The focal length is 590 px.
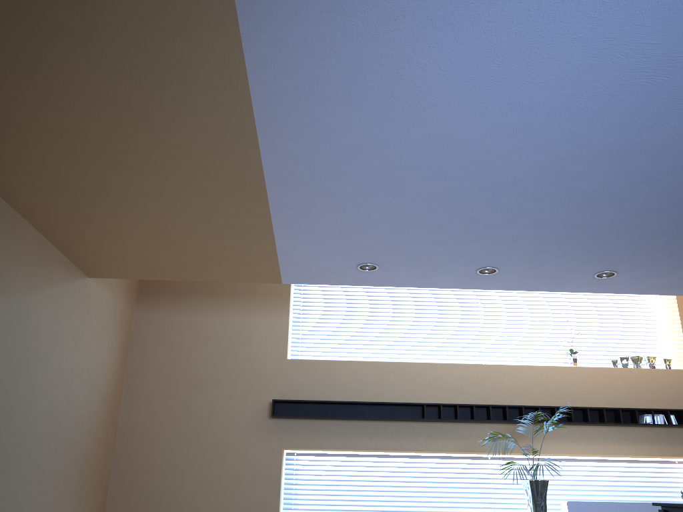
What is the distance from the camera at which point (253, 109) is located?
137 inches

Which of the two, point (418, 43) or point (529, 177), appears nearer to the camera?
point (418, 43)

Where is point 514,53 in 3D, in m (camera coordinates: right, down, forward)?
(0.87, -1.10, 2.99)

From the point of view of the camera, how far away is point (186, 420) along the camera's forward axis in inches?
297

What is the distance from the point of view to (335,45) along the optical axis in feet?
9.70

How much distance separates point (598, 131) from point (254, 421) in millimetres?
5523

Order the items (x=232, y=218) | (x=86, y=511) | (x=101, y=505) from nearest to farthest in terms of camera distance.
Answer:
(x=232, y=218), (x=86, y=511), (x=101, y=505)

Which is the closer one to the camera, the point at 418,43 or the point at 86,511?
the point at 418,43

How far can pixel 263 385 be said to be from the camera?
7.73m

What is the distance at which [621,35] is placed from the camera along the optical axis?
285 centimetres

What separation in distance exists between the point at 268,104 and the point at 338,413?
16.6 feet

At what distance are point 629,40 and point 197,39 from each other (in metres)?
2.12

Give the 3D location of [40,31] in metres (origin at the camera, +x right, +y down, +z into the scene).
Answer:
(-1.48, -1.18, 2.90)

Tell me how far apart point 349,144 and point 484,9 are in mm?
1309

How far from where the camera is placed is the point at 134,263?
5954mm

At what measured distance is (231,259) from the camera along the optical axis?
5797mm

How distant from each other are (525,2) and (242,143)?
75.2 inches

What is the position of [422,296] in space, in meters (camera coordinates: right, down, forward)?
(1.18, 0.36, 8.61)

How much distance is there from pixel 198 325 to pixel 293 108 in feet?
16.7

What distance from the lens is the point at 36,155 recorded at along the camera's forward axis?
4011mm

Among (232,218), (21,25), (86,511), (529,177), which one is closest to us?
(21,25)

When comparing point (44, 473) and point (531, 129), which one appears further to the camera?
point (44, 473)

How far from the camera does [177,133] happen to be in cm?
372
